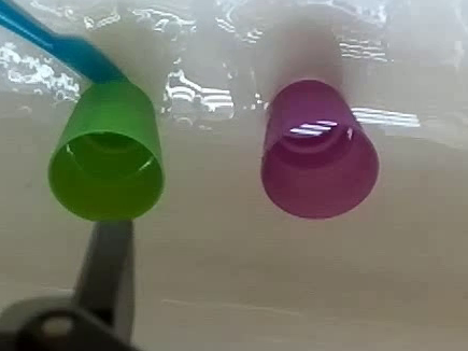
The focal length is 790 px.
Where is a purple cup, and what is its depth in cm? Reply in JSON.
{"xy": [318, 170], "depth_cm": 51.7}
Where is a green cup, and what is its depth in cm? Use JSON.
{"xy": [103, 165], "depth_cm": 57.5}
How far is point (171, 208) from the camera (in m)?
0.635
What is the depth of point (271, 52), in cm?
56.4
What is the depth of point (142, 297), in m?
0.680
